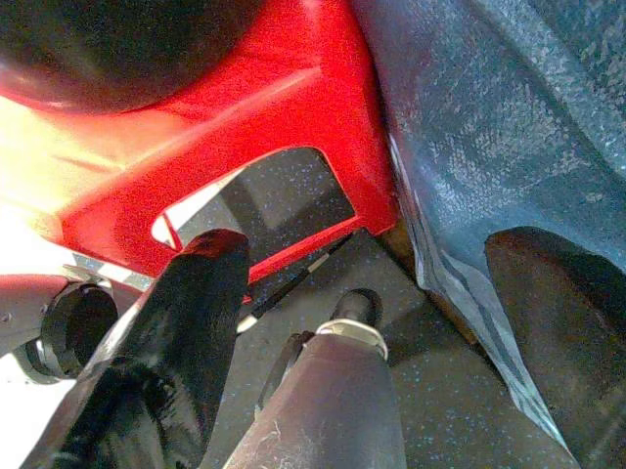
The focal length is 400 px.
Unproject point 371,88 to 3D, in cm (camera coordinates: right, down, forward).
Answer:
(4.2, -10.7, 30.0)

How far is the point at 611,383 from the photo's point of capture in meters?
0.061

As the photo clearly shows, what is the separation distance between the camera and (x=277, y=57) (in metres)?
0.254

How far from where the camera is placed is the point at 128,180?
0.855 feet

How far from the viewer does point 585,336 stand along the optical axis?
0.213 feet

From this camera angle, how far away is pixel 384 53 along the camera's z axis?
222 millimetres

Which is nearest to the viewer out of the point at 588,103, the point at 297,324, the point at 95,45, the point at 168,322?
the point at 168,322

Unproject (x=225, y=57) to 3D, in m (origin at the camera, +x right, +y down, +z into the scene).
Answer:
(-0.059, -0.111, 0.253)

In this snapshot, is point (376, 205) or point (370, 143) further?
point (376, 205)

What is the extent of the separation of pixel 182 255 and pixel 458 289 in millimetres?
308

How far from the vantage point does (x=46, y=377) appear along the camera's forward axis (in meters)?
0.318

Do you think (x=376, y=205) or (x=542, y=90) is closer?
(x=542, y=90)

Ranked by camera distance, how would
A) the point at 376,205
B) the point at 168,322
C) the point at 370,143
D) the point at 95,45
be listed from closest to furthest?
the point at 168,322 < the point at 95,45 < the point at 370,143 < the point at 376,205

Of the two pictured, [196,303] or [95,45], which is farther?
[95,45]

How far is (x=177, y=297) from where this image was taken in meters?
0.064

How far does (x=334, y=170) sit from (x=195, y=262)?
0.323 m

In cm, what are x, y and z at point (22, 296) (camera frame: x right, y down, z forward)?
(-22.7, 5.2, 30.1)

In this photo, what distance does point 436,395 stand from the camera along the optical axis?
601 mm

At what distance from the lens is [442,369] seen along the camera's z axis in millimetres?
604

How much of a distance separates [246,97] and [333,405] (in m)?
0.193

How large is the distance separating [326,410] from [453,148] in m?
0.145

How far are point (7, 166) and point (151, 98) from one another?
0.363 feet

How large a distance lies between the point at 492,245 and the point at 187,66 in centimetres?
20.9
